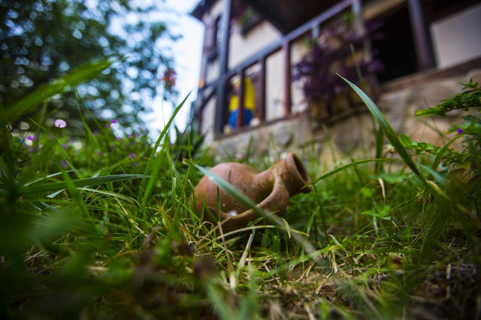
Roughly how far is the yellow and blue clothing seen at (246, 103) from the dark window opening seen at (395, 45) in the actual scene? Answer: 2.56 metres
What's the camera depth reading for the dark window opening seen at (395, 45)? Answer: 3.91 metres
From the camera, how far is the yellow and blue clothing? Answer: 3.48 metres
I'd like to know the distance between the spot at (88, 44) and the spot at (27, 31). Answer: 0.61 metres
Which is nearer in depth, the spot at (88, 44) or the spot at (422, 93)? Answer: the spot at (422, 93)
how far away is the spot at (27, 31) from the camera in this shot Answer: 2.55 metres
